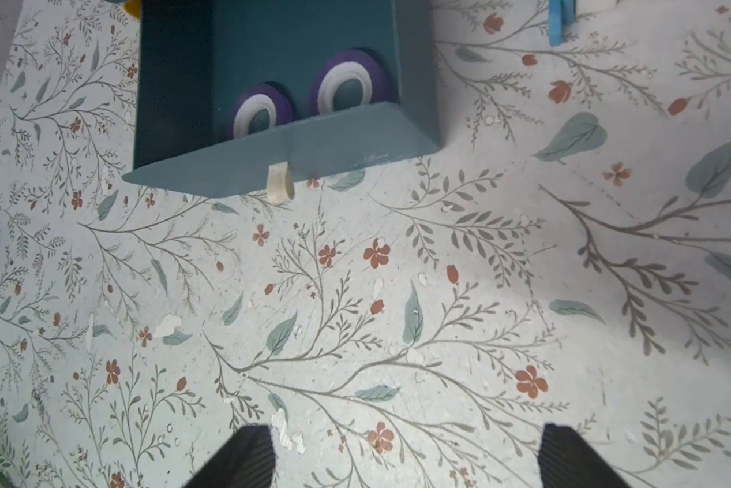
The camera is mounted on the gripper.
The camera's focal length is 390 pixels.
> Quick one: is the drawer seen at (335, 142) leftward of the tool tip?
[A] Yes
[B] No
[A] Yes
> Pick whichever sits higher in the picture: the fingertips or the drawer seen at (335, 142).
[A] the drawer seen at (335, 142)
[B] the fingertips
[A] the drawer seen at (335, 142)
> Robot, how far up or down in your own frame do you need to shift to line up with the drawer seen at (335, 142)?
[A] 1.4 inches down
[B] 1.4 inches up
[B] 1.4 inches up
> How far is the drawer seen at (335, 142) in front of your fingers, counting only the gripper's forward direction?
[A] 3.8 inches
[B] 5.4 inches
[B] 5.4 inches
